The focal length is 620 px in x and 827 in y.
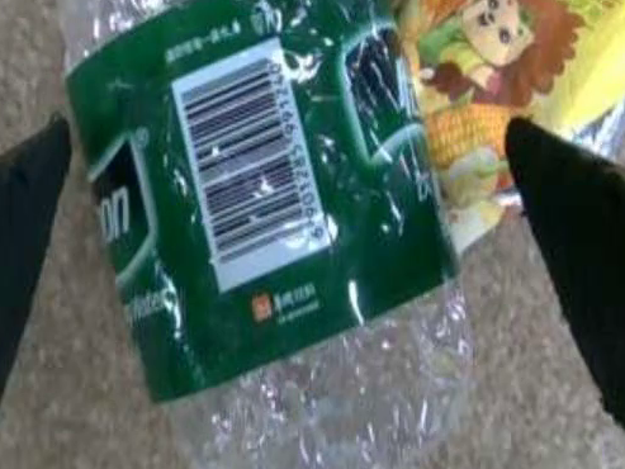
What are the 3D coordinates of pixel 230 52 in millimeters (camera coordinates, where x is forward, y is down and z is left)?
(128, -29, 18)

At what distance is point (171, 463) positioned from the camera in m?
0.195

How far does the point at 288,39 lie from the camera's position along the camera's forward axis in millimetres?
131

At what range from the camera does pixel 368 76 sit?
0.449 feet

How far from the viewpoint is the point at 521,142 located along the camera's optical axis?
134mm

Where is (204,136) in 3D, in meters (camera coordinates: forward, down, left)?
(0.128, -0.016, 0.023)

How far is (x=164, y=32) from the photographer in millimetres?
126

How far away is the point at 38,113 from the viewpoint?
0.183 metres

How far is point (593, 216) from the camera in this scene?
113 mm

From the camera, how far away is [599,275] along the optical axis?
0.113 metres

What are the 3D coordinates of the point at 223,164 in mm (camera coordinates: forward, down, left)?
(128, -11, 19)

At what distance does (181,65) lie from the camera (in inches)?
5.03
